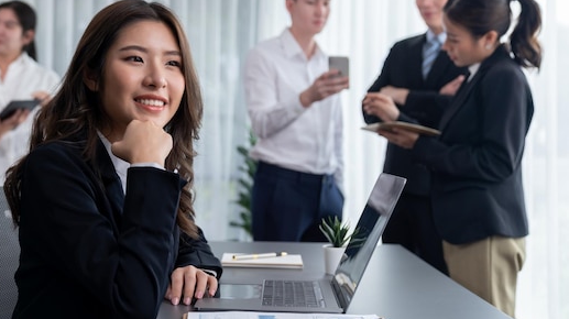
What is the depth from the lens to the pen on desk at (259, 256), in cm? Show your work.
Edge pixels: (231, 258), (287, 254)
Real size across the view ≈ 16.1 cm
Apparent size = √((287 - 231)² + (258 - 254)²) = 56 px
Focal length ≈ 740 px
Depth = focal length · real size / apparent size = 740 · 16.1 / 56 = 212.8 cm
